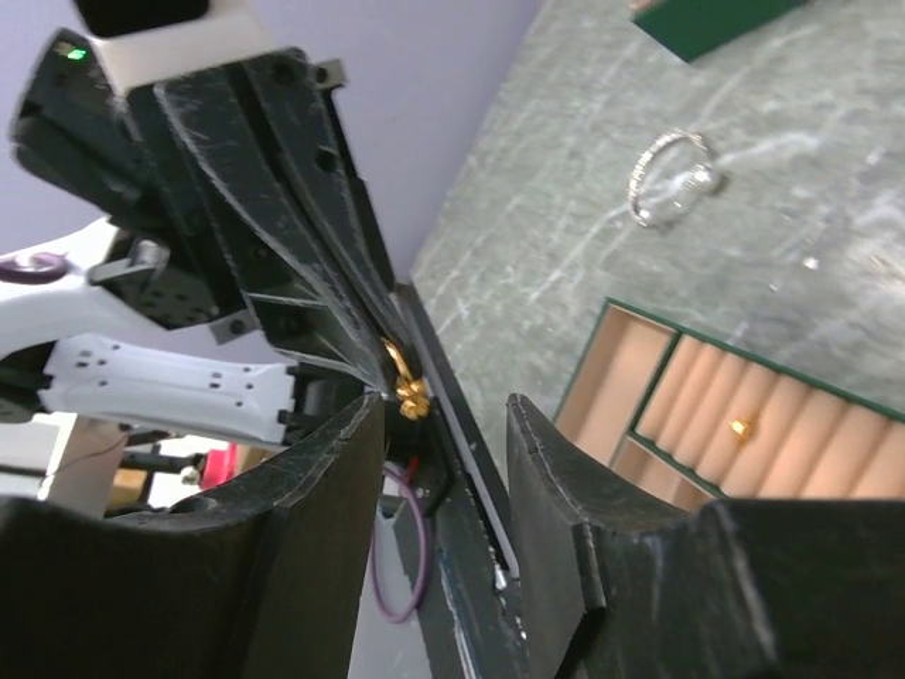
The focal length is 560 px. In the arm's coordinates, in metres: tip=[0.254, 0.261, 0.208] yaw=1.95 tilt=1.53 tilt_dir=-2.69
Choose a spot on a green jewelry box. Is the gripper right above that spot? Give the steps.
Green jewelry box: at (689, 416)
Spot straight below the gripper: (845, 522)
Offset right in the picture ≈ -0.046 m
Offset up in the picture ≈ 0.063 m
Picture right, in the arm's axes = (cos(yaw), sin(yaw)) = (cos(1.95), sin(1.95)) = (-0.370, 0.929)
Picture up, in the arm's axes = (-sin(yaw), cos(yaw)) = (-0.929, -0.370)
Move = offset right × picture right + offset up × picture up = -0.046 × (-0.370, 0.929) + 0.063 × (-0.929, -0.370) = (-0.042, -0.066) m
Goal = tip + move = (0.254, 0.261) + (-0.042, -0.066) = (0.212, 0.195) m
Length of the move = √((-0.042)² + (-0.066)²) = 0.078 m
Lined up (within 0.02 m)? 0.078 ≥ 0.02, so no
